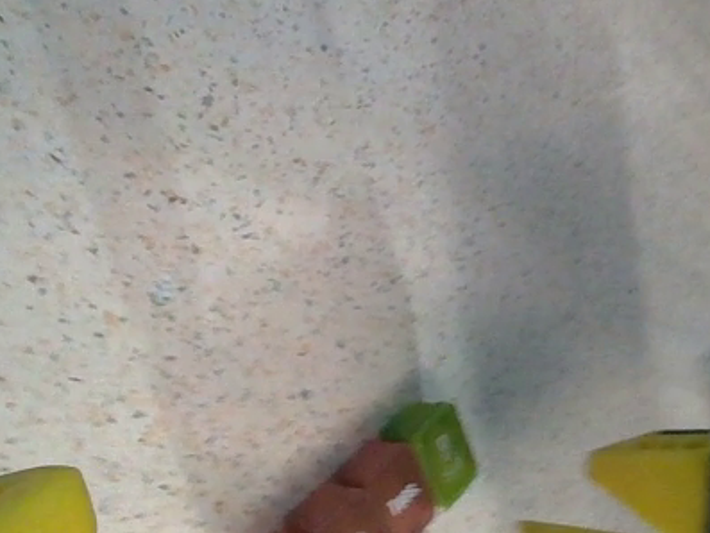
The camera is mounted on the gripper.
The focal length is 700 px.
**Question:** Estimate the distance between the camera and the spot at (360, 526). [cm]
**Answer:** 26.8 centimetres

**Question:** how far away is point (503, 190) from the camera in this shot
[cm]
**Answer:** 37.3 centimetres

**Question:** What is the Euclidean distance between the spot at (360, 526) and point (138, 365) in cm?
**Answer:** 10.3 centimetres

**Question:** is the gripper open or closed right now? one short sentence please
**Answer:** the gripper looks open, with its fingers spread apart.

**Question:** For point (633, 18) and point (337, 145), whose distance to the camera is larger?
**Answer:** point (633, 18)

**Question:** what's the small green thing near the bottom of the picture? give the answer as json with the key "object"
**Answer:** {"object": "a small green plastic block-like piece"}

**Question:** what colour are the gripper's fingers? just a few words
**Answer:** bright yellow

